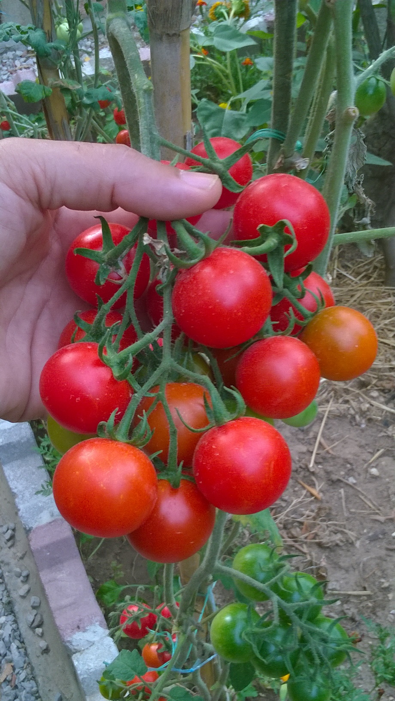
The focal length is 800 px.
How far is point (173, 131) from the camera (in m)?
0.38
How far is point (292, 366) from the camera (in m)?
0.28
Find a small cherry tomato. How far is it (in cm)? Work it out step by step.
Pixel: (341, 342)
Opposite edges: (318, 312), (365, 371)
Apparent size = √((365 − 318)² + (371 − 312)²) = 75 px
Real size ≈ 2.9 cm
Depth = focal length × real size / apparent size = 800 × 2.9 / 75 = 30.9 cm
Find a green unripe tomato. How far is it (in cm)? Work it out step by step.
Pixel: (256, 568)
Opposite edges: (250, 598), (260, 543)
Apparent size = √((260 − 250)² + (598 − 543)²) = 56 px
Real size ≈ 2.6 cm
Depth = focal length × real size / apparent size = 800 × 2.6 / 56 = 37.1 cm
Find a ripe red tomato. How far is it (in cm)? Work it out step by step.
Pixel: (104, 487)
Opposite edges: (54, 477), (156, 497)
Apparent size = √((156 − 54)² + (497 − 477)²) = 104 px
Real size ≈ 3.5 cm
Depth = focal length × real size / apparent size = 800 × 3.5 / 104 = 26.9 cm
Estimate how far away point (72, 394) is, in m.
0.28
